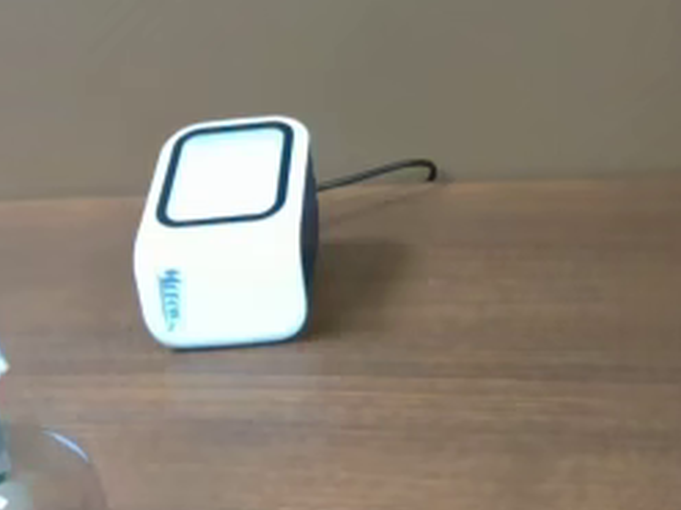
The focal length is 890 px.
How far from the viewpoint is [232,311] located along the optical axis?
47.6 cm

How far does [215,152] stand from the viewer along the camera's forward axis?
520mm

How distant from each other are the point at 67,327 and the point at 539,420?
287mm

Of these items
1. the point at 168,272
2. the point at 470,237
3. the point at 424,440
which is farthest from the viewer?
the point at 470,237

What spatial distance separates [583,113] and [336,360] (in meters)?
0.256

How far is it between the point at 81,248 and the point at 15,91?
147 millimetres

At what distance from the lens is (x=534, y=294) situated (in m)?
0.486

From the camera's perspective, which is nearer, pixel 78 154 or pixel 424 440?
pixel 424 440

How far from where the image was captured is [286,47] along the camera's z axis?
2.021ft

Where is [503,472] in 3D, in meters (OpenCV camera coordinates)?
(0.068, 0.090, 0.368)

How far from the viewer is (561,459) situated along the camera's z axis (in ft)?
1.212

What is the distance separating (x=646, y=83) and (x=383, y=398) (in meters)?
0.291

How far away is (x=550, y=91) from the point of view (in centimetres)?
58.5

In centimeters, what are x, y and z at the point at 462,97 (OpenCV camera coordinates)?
(8.5, -10.9, 60.3)

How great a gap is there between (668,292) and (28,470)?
0.351m

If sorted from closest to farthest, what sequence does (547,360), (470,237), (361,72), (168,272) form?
(547,360), (168,272), (470,237), (361,72)

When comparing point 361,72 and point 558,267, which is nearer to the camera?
point 558,267

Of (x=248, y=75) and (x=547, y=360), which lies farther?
(x=248, y=75)

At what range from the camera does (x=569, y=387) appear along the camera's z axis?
409 millimetres

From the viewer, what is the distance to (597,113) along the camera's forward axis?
23.03 inches

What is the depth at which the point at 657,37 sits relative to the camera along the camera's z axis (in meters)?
0.549

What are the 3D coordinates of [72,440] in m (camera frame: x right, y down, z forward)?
(-0.125, 0.087, 0.440)

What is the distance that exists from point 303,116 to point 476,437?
0.319m
